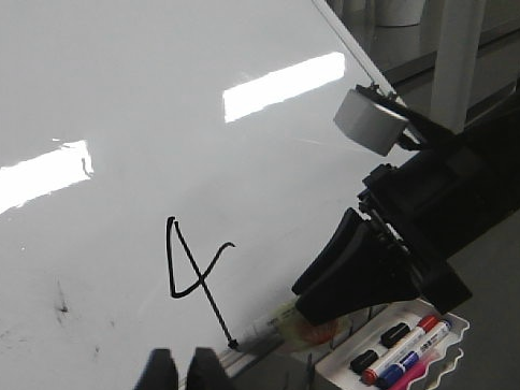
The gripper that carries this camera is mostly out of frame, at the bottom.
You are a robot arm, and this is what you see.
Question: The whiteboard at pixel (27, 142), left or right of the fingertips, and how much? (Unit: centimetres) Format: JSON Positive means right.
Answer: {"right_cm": -10.9}

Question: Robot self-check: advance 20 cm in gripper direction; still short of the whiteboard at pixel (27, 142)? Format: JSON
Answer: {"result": true}

